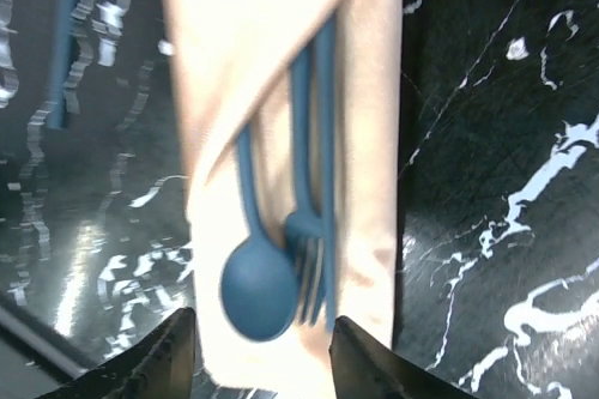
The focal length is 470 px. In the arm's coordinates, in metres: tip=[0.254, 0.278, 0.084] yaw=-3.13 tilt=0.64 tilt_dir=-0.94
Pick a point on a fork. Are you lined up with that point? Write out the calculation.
Fork: at (308, 228)
Where the gripper would land if lowered straight down: (312, 264)
Gap right in the image ≈ -0.002 m
Gap up in the image ≈ 0.015 m
Image right, in the arm's axes = (cos(yaw), sin(yaw)) = (cos(-3.13), sin(-3.13)) = (-1.000, -0.012)
Image up, in the arm's axes = (-sin(yaw), cos(yaw)) = (0.012, -1.000)
Move = gap right × image right + gap up × image up = -0.002 × (-1.000, -0.012) + 0.015 × (0.012, -1.000) = (0.002, -0.015) m
New position = tip + move = (0.254, 0.278) + (0.002, -0.015) = (0.256, 0.263) m
Length of the move = √(0.002² + (-0.015)²) = 0.015 m
Lined up (within 0.02 m)? 0.015 < 0.02, so yes
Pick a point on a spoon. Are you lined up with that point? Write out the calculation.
Spoon: at (260, 286)
Where the gripper would land if lowered straight down: (312, 264)
Gap right in the image ≈ -0.020 m
Gap up in the image ≈ -0.011 m
Image right, in the arm's axes = (cos(yaw), sin(yaw)) = (cos(-3.13), sin(-3.13)) = (-1.000, -0.012)
Image up, in the arm's axes = (-sin(yaw), cos(yaw)) = (0.012, -1.000)
Move = gap right × image right + gap up × image up = -0.020 × (-1.000, -0.012) + (-0.011) × (0.012, -1.000) = (0.020, 0.011) m
New position = tip + move = (0.254, 0.278) + (0.020, 0.011) = (0.274, 0.289) m
Length of the move = √(0.020² + 0.011²) = 0.023 m
Lined up (within 0.02 m)? 0.023 ≥ 0.02, so no
